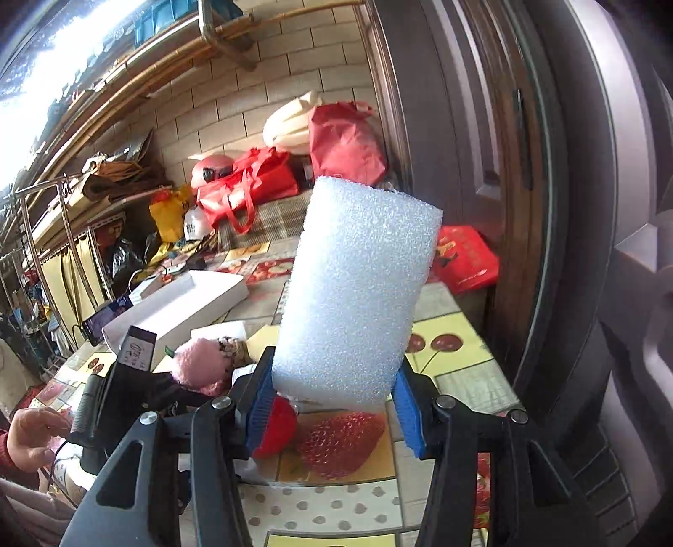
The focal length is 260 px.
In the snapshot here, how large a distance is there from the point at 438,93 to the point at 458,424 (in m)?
0.86

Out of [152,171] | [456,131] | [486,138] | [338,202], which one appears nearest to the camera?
[338,202]

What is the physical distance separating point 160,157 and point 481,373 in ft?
5.10

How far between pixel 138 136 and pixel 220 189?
32.87 inches

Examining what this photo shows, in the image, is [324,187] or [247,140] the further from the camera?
[247,140]

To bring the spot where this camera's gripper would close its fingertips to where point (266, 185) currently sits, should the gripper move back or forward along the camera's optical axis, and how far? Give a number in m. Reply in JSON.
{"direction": "forward", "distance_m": 0.612}

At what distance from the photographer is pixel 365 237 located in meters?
0.09

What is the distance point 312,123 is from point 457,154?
1.499 feet

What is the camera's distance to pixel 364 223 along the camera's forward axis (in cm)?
8.5

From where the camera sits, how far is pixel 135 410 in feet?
0.44

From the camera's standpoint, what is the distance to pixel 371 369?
93mm

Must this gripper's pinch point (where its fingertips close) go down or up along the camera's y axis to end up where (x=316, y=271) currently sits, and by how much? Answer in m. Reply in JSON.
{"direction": "up", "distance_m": 0.041}

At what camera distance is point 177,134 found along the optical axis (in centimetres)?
98.6

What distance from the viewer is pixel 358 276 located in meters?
0.09

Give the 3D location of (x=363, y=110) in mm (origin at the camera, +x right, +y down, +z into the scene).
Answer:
(95, -554, 683)

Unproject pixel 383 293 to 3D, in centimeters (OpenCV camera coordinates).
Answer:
(1.8, 0.3, 8.9)

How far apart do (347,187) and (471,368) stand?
8.14 inches

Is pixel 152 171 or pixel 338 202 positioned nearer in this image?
pixel 338 202

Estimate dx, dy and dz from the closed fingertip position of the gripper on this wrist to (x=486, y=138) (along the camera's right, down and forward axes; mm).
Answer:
(434, -455, 425)

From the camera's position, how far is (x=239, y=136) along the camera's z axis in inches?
39.56

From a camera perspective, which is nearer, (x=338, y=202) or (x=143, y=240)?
(x=338, y=202)

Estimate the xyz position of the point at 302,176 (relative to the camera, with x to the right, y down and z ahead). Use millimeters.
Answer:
(-103, -361, 806)

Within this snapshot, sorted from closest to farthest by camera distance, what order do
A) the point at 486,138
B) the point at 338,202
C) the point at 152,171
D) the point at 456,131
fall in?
the point at 338,202, the point at 486,138, the point at 456,131, the point at 152,171

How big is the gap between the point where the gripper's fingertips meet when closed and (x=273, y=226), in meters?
0.70

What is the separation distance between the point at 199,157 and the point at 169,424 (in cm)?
133.6

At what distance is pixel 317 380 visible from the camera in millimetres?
93

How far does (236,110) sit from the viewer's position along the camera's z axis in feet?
3.10
